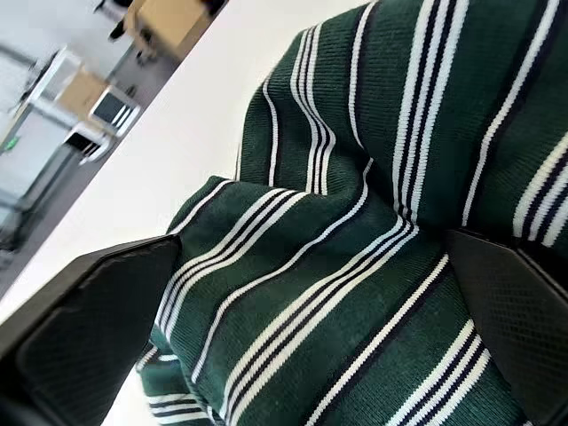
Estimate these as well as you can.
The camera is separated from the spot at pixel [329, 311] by 8.5 cm.
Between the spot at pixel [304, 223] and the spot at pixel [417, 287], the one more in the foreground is the spot at pixel [417, 287].
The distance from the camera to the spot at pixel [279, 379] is 7.9 cm.
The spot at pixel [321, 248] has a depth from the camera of 9.9 cm.
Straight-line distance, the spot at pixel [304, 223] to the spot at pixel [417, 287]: 4.3 cm.
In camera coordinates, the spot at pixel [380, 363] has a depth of 8.0 cm.
